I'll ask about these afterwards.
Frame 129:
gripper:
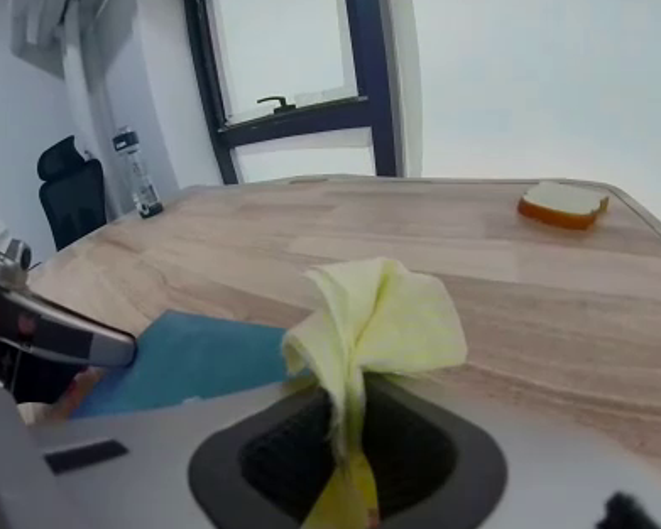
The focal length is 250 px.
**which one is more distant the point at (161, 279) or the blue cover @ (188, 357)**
point at (161, 279)

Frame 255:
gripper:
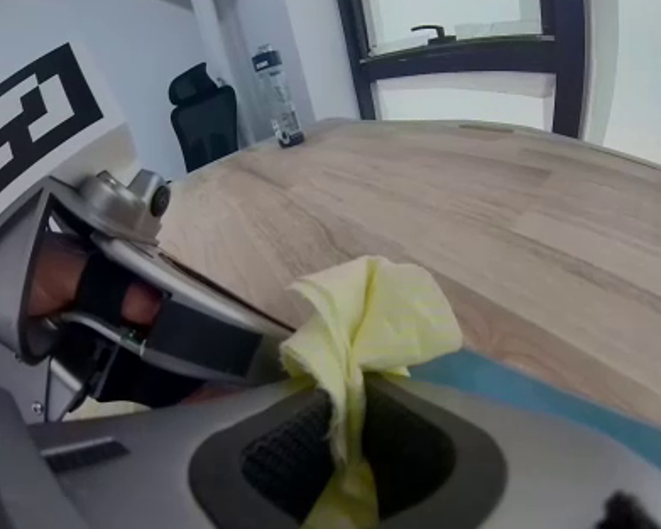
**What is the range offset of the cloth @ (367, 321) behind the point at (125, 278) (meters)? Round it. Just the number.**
0.03

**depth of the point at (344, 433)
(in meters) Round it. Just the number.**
0.09

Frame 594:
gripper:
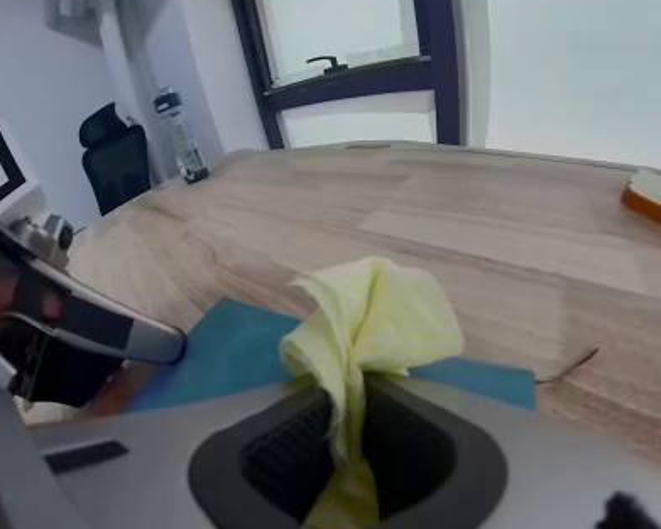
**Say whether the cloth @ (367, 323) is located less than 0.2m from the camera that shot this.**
yes

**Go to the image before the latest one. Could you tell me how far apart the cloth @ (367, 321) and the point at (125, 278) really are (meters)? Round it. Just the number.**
0.10

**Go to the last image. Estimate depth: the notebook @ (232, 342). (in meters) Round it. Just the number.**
0.16

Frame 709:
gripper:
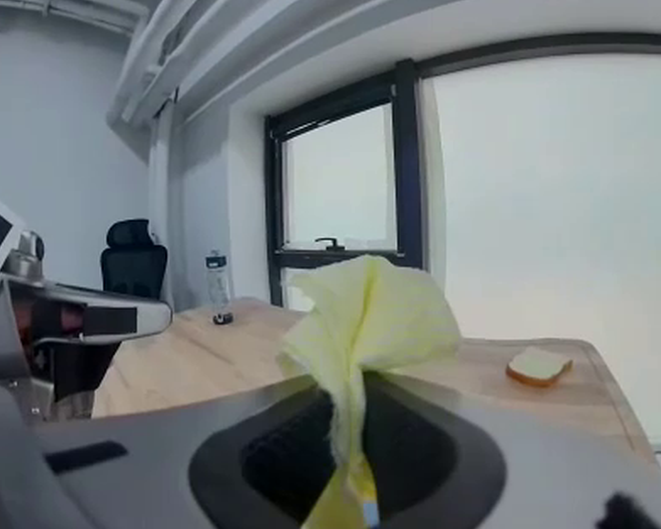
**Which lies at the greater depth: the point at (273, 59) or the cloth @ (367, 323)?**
point at (273, 59)

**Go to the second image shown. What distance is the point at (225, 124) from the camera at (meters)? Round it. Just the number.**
1.26

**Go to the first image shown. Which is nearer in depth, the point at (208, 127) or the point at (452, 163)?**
point at (452, 163)

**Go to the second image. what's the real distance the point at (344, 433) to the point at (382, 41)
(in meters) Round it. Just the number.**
1.34

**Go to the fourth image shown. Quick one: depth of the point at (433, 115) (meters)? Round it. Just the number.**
0.95

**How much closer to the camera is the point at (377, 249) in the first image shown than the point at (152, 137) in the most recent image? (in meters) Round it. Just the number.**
1.37

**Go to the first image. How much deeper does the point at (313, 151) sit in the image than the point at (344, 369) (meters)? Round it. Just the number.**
0.92

